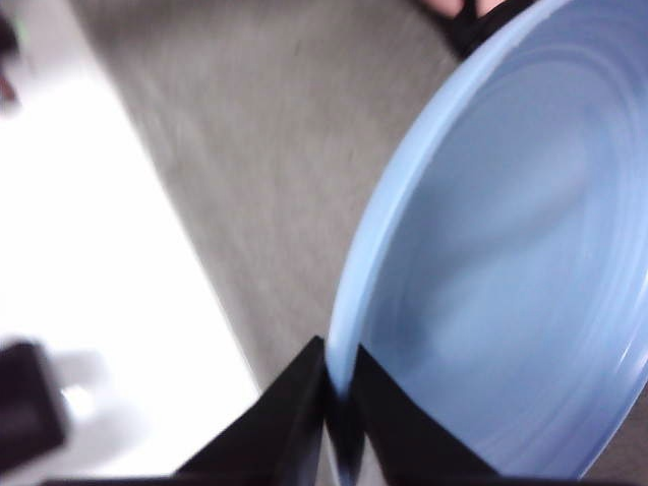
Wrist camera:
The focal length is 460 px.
Work out which of pixel (x=633, y=279) and pixel (x=252, y=430) is closer to the camera. Answer: Pixel (x=252, y=430).
Work out which of pixel (x=551, y=17) and pixel (x=121, y=449) is closer to the camera. Answer: Pixel (x=551, y=17).
Work out which of pixel (x=178, y=312) and pixel (x=384, y=56) is closer to the camera. Answer: Pixel (x=178, y=312).
what is distance of pixel (x=126, y=121) to the camera
Report lengths in centimetres. Answer: About 38.6 centimeters.
how far between pixel (x=384, y=56) and pixel (x=126, y=121)
Report lengths in centimetres. Answer: About 22.5 centimeters.
